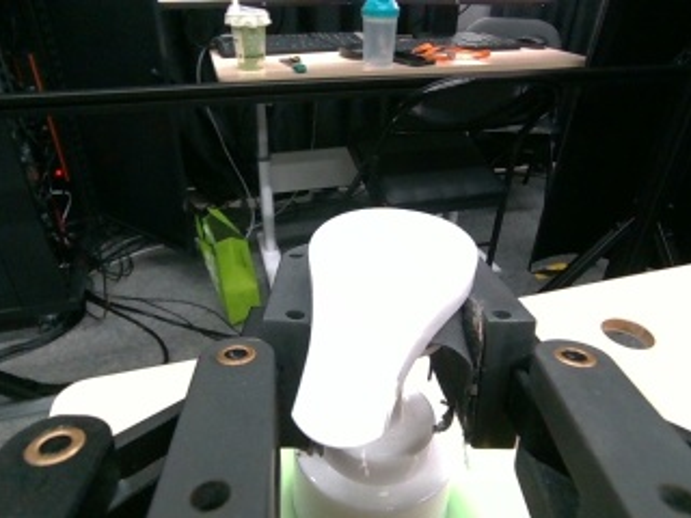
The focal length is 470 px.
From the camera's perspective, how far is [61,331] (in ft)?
4.59

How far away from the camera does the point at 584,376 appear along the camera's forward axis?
0.07m

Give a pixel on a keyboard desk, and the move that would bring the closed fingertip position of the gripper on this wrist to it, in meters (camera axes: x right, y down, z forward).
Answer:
[344, 65], offset (-0.011, -0.492, 1.059)

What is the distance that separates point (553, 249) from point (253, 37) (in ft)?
3.65

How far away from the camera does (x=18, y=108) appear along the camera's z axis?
82.0cm

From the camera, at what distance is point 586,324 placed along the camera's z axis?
49.7 cm

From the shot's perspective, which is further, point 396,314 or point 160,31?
point 160,31

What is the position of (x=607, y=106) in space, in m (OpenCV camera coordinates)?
(0.708, -0.411, 1.270)

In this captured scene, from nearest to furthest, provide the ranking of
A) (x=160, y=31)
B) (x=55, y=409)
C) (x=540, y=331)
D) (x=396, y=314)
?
(x=396, y=314) < (x=55, y=409) < (x=540, y=331) < (x=160, y=31)

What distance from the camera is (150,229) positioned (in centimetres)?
173.0

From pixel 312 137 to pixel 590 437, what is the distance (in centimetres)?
192.8

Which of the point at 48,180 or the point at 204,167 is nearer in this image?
the point at 48,180

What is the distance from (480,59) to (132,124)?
1086mm

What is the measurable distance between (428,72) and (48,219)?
1.18 meters

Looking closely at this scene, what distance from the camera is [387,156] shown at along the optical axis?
1.42 m

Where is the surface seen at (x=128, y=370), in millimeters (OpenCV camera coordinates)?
(-607, 311, 1294)

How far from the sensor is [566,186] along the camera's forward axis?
1.41m

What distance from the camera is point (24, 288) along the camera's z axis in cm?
132.3
